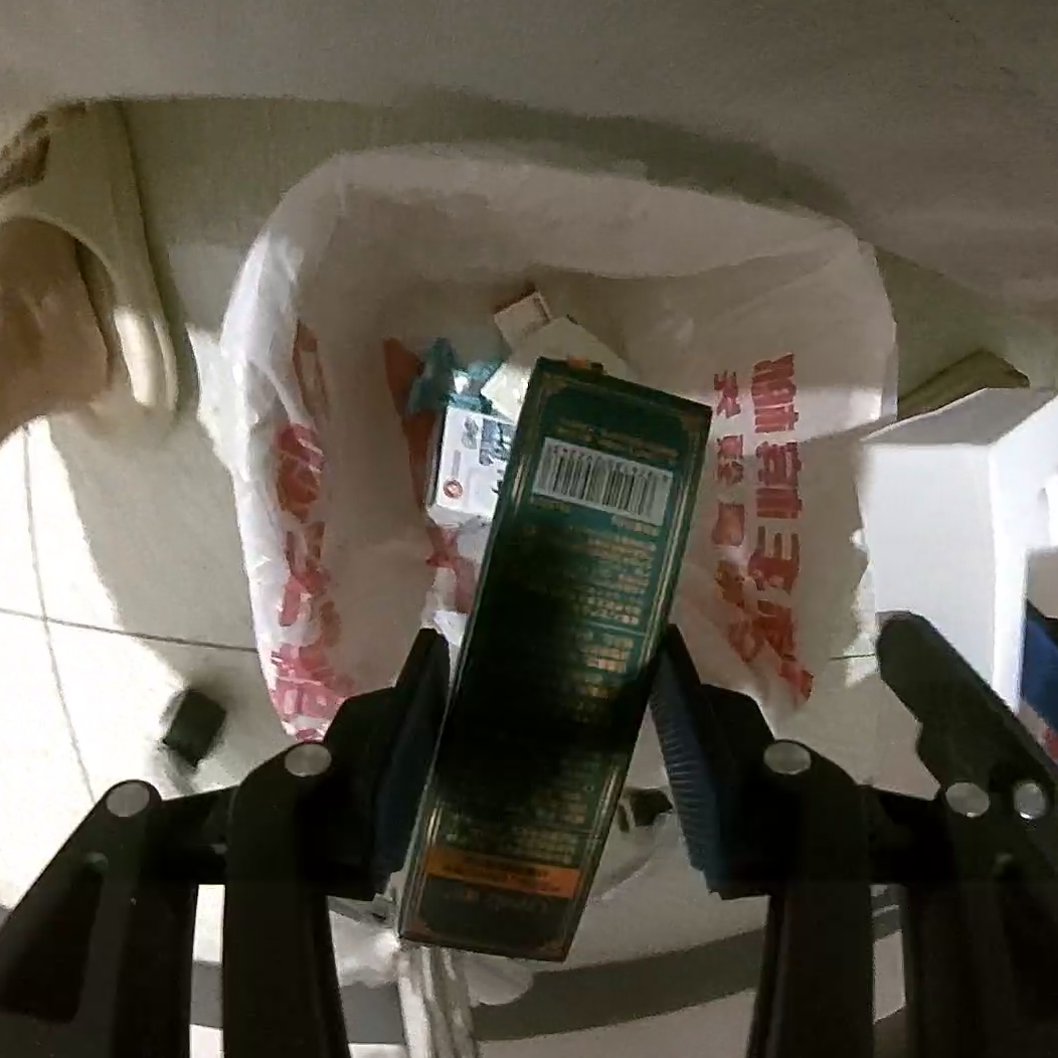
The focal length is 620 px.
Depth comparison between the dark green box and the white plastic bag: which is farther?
the white plastic bag
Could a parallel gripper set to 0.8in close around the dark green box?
no
